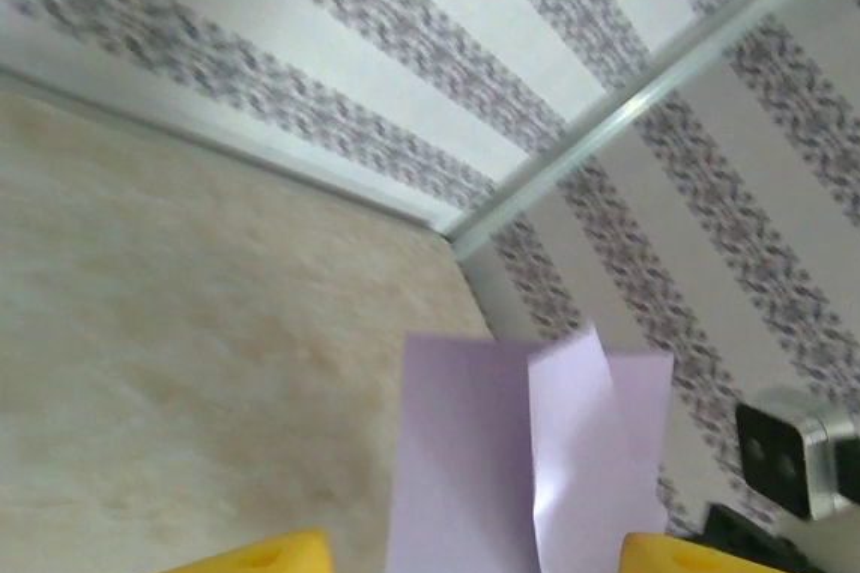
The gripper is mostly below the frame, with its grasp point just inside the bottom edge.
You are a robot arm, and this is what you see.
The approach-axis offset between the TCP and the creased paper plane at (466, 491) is 9cm.
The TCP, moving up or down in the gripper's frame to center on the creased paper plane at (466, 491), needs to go 6cm down.
